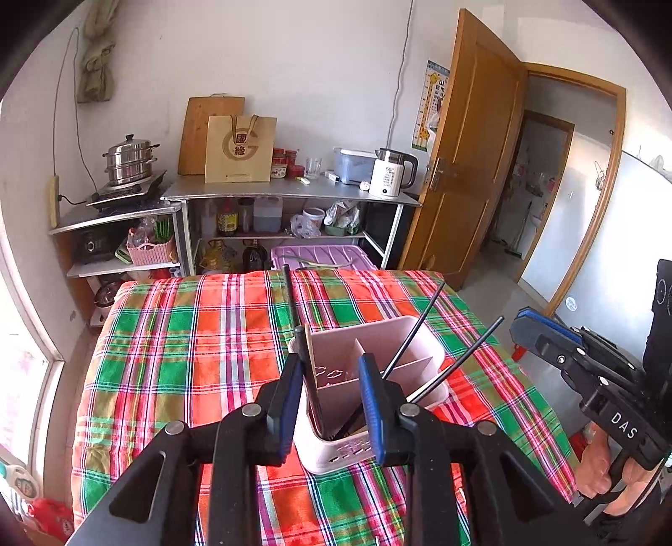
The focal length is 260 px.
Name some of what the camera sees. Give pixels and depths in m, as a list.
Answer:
- paper bag [240, 147]: 0.962 m
- open wooden door [471, 147]: 1.133 m
- steel steamer pot [130, 160]: 0.748 m
- white kettle [391, 172]: 1.082 m
- plaid tablecloth [189, 336]: 0.367 m
- purple bin lid [319, 256]: 1.406 m

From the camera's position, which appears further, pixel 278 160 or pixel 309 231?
pixel 309 231

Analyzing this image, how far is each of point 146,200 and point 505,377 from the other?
1312mm

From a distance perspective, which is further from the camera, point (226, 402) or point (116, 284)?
point (116, 284)

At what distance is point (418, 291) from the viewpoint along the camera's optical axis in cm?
58.2

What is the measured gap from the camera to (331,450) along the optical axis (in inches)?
7.83

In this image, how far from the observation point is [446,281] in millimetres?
1822

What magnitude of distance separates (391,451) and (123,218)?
1156 millimetres

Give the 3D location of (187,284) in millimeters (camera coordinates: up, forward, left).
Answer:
(19, 460, 291)

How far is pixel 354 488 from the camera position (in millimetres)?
234

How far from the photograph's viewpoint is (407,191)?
132.6 cm

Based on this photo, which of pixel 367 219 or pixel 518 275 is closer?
pixel 367 219

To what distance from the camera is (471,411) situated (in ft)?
1.089

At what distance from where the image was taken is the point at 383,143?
1.408 m

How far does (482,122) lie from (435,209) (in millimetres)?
640

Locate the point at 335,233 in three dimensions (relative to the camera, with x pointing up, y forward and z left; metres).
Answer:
(0.360, 1.514, -0.014)

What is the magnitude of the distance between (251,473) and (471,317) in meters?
0.592

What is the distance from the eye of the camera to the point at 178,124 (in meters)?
0.965
